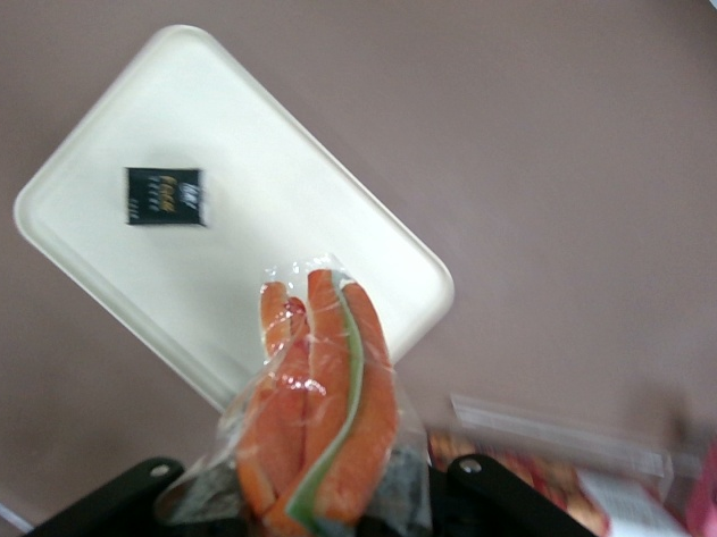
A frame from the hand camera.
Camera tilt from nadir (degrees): 5 deg
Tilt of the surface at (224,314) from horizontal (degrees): 0 deg
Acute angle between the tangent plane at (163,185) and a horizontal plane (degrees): 6 deg
